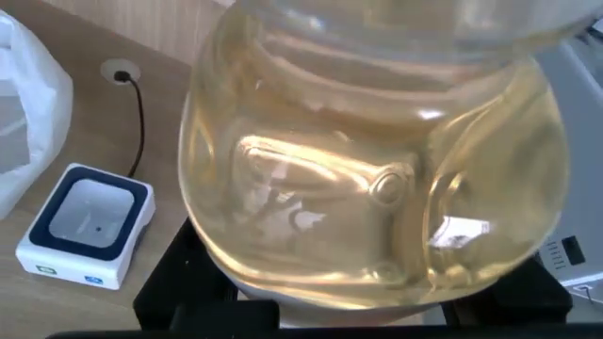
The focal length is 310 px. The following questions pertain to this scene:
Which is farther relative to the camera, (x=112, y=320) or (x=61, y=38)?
(x=61, y=38)

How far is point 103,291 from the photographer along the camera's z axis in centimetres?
34.6

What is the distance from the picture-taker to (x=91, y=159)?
410 millimetres

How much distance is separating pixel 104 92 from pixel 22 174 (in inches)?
7.83

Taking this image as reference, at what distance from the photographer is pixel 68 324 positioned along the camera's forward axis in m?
0.320

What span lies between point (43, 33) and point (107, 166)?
0.850 feet

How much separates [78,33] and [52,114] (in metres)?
0.245

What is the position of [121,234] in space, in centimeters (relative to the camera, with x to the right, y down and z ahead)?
(-18.7, 7.3, 32.4)

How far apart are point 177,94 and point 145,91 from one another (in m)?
0.049

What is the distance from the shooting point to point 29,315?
1.026 ft

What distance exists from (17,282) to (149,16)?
417 millimetres

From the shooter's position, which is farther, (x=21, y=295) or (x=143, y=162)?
(x=143, y=162)

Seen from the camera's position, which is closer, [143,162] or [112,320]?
[112,320]

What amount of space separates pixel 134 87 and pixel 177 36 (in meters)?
0.116

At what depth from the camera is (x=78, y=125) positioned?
0.426 meters

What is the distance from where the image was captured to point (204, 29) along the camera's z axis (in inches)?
20.23

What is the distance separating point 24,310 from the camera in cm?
31.3

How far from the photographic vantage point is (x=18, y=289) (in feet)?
1.047

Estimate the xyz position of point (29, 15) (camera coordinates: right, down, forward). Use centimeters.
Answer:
(-42.3, -23.4, 48.9)

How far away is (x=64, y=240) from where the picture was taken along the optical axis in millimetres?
307

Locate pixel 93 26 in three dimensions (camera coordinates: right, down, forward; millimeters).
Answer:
(-352, -236, 530)
